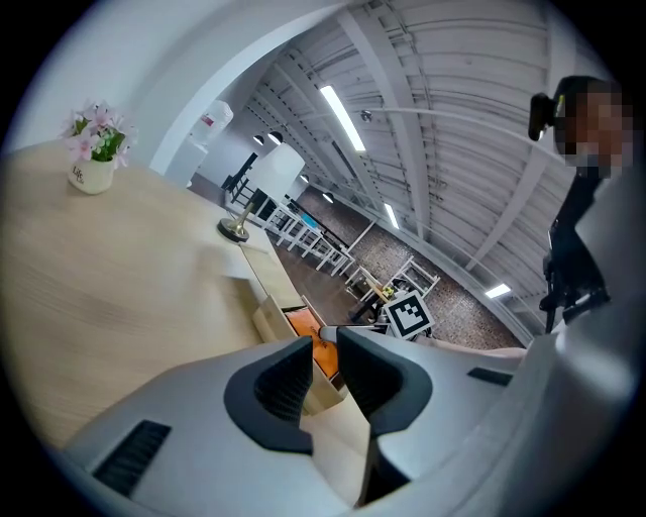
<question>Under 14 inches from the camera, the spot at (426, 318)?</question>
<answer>Yes.</answer>
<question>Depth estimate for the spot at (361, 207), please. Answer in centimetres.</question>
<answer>462.6 centimetres.</answer>
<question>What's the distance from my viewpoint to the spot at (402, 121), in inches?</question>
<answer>55.6 inches.</answer>
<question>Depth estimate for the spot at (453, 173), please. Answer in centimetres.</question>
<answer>182.4 centimetres.</answer>
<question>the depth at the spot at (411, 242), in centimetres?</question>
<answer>428.1 centimetres.</answer>
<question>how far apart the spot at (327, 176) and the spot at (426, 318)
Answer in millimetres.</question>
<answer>4913 millimetres.</answer>
